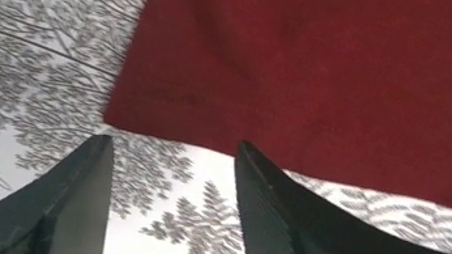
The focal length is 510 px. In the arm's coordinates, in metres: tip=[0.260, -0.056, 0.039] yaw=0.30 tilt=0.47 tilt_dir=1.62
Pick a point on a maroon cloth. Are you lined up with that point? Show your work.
Maroon cloth: at (374, 5)
Spot straight below the gripper: (161, 113)
Error right in the picture ≈ 0.067 m
Error up in the picture ≈ 0.035 m
Picture right, in the arm's axes = (cos(yaw), sin(yaw)) = (cos(0.30), sin(0.30)) = (0.955, 0.296)
Picture up, in the arm's axes = (-sin(yaw), cos(yaw)) = (-0.296, 0.955)
Move = error right × picture right + error up × picture up = 0.067 × (0.955, 0.296) + 0.035 × (-0.296, 0.955) = (0.054, 0.053) m
New position = tip + move = (0.260, -0.056) + (0.054, 0.053) = (0.314, -0.003) m
Length of the move = √(0.054² + 0.053²) = 0.076 m
Lined up (within 0.02 m)? 0.076 ≥ 0.02, so no
